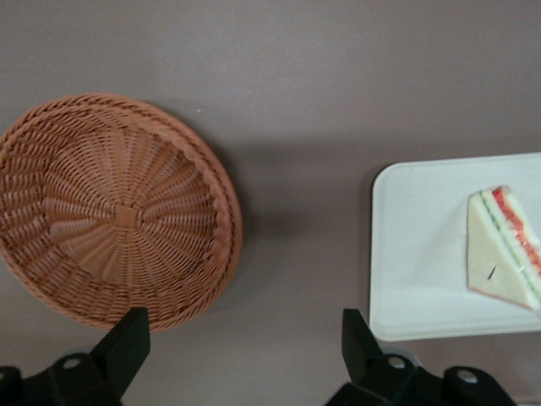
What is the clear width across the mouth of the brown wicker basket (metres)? 0.269 metres
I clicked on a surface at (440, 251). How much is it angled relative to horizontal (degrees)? 0 degrees
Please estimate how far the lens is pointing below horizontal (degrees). 73 degrees
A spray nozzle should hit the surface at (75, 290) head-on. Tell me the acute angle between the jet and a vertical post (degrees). 58 degrees
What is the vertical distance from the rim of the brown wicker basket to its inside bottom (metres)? 0.045 metres
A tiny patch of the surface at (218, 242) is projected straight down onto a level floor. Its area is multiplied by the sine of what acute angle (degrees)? 30 degrees
